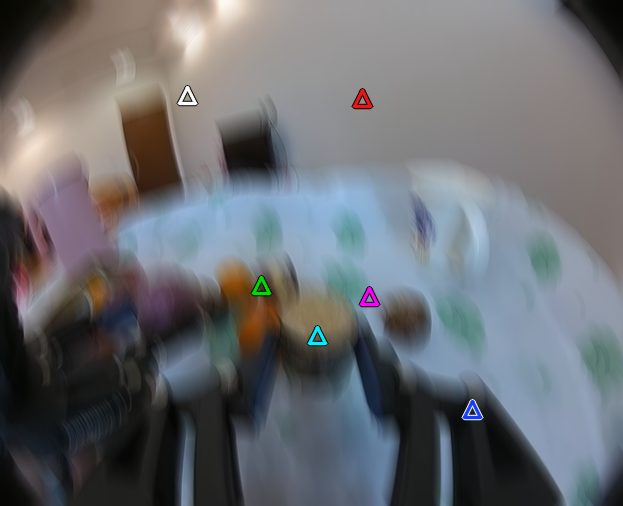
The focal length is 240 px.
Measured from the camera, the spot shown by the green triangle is 20.8 centimeters away.
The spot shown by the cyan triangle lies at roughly 10.0 centimeters from the camera.
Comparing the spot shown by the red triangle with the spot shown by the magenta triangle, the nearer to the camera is the spot shown by the magenta triangle.
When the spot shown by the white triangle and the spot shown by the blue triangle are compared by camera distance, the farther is the spot shown by the white triangle.
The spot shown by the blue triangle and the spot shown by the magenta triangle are 17.1 centimeters apart.
